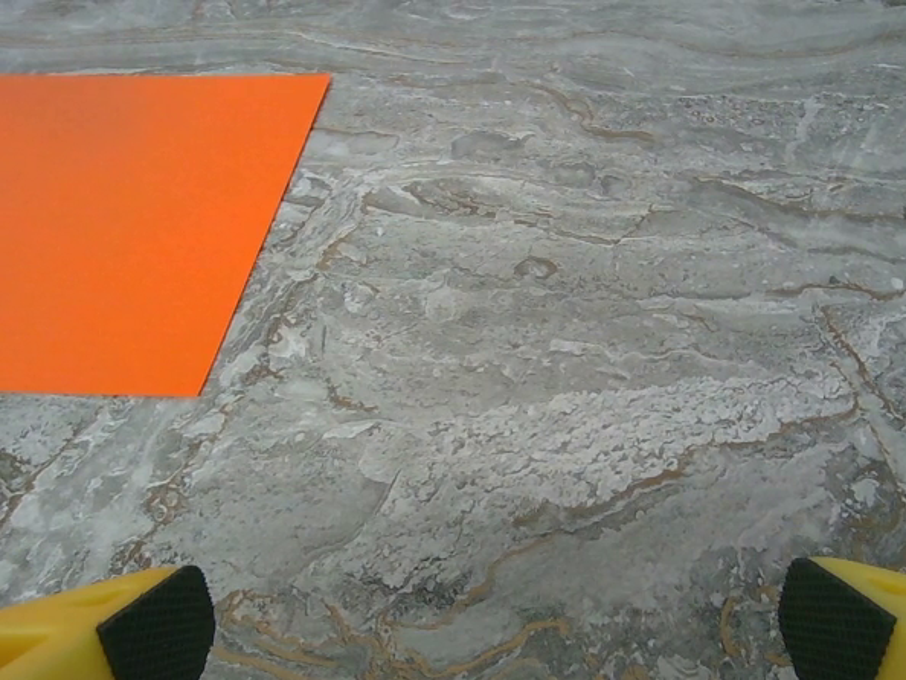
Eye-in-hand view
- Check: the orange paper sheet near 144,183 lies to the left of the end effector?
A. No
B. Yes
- B
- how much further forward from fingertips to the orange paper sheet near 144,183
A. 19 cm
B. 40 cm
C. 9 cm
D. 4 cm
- A
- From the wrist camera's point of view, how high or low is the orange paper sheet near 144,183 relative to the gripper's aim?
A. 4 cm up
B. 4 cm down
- A
